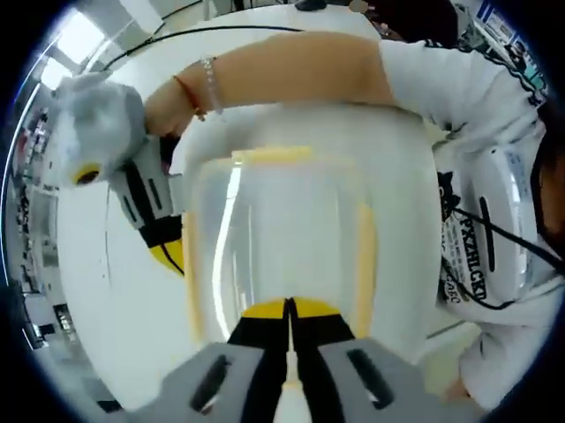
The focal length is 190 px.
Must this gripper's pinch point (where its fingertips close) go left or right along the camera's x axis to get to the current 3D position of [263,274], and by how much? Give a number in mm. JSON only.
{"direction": "left", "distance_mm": 24}

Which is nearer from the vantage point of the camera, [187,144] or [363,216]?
[363,216]

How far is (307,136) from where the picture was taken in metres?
0.212

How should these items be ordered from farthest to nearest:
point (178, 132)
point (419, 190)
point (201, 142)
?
1. point (201, 142)
2. point (419, 190)
3. point (178, 132)

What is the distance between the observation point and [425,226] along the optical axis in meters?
0.187

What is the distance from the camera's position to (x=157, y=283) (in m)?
0.211

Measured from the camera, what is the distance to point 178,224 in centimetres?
13.3

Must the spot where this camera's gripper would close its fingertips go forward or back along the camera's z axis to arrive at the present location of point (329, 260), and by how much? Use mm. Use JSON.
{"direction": "forward", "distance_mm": 71}

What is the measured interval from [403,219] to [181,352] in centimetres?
37.6

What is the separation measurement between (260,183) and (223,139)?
84mm

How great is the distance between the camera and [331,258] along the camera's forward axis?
195 mm

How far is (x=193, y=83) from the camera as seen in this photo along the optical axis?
0.132m

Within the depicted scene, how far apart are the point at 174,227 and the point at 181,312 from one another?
0.158m

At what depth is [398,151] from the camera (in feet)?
0.656

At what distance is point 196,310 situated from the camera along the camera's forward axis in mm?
201

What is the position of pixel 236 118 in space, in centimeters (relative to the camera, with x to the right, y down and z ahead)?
(-7.0, -12.6, 22.5)

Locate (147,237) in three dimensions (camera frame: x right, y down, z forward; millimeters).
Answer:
(-125, 24, 131)

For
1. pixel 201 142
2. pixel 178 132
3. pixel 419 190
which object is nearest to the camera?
pixel 178 132

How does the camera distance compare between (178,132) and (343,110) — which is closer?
(178,132)

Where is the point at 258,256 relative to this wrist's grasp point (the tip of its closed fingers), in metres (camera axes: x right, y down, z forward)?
(-0.030, 0.001, 0.077)

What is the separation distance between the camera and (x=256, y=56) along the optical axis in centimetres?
12.9

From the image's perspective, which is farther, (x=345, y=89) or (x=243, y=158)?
(x=243, y=158)

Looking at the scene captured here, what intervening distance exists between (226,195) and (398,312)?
0.260 m

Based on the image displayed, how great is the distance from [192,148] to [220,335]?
258 mm

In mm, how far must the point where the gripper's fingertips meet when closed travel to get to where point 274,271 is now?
76

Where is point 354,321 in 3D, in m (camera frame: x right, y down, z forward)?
(0.080, 0.131, 0.183)

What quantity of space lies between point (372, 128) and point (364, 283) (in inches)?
7.54
